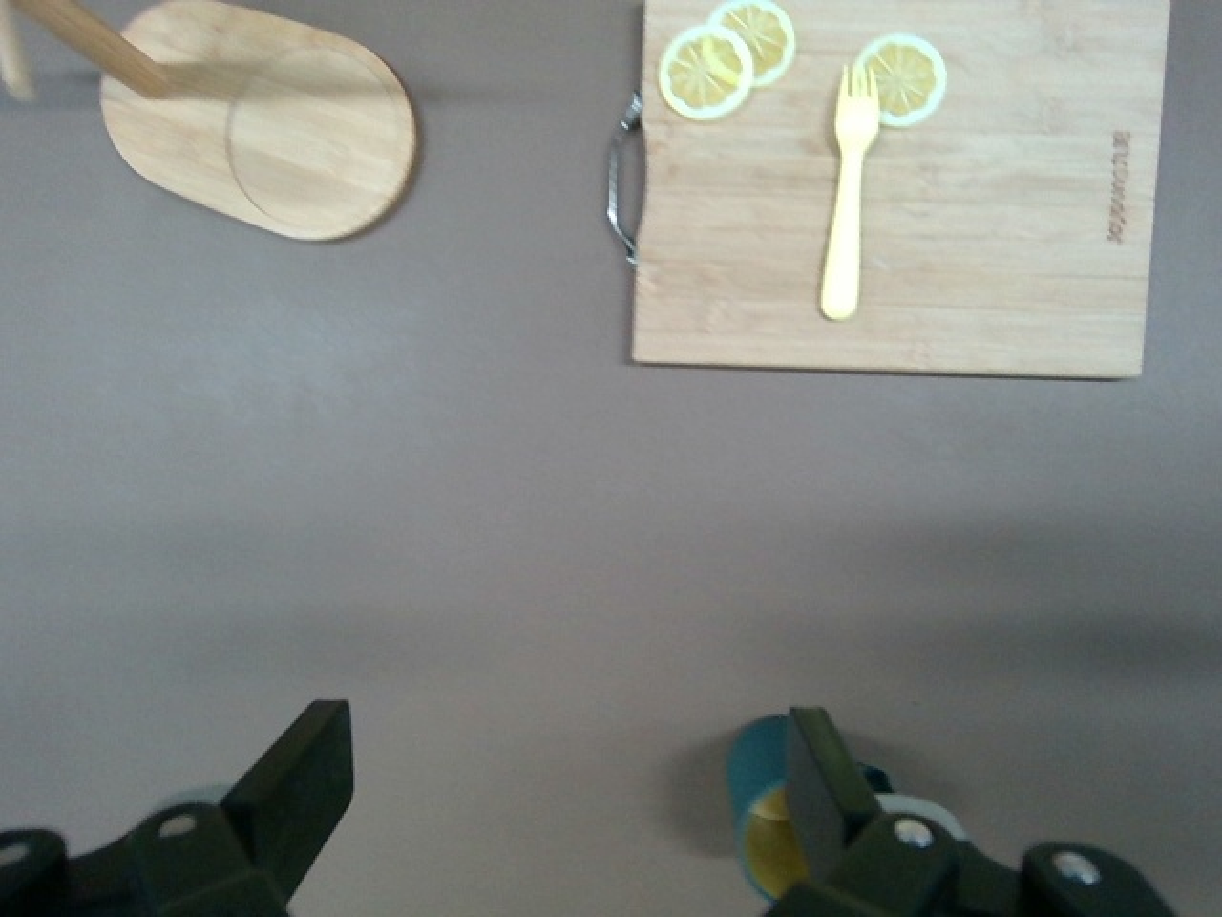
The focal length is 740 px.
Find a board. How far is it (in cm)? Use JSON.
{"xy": [993, 230], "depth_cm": 47.4}
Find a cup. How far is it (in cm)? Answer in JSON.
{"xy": [758, 791], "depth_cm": 42.3}
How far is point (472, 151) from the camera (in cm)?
50.0
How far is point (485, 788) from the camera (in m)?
0.521
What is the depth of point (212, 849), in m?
0.102
